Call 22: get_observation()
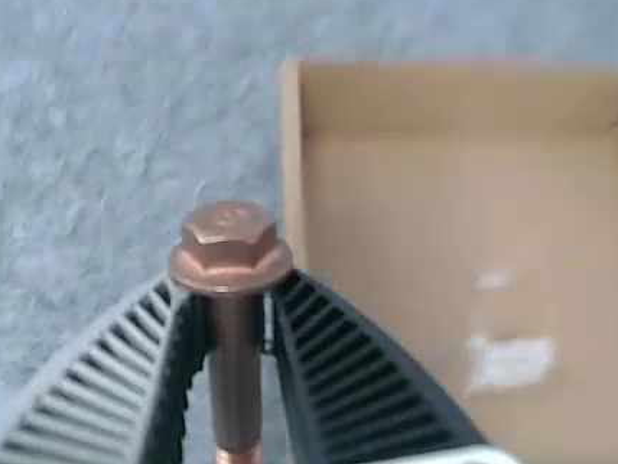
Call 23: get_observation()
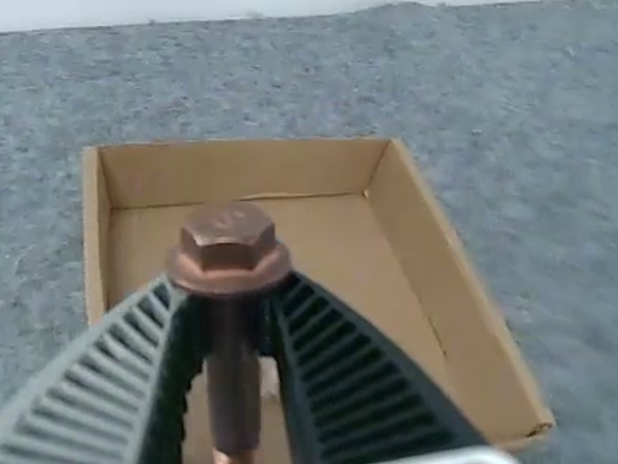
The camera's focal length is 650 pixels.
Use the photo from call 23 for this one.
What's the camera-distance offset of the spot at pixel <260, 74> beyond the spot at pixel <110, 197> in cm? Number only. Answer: 8.5
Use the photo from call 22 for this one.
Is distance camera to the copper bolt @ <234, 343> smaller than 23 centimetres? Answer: yes
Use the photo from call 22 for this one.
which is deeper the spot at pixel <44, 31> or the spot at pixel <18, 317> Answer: spot at pixel <44, 31>
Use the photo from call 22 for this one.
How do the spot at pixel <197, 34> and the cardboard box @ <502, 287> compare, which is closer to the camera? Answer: cardboard box @ <502, 287>
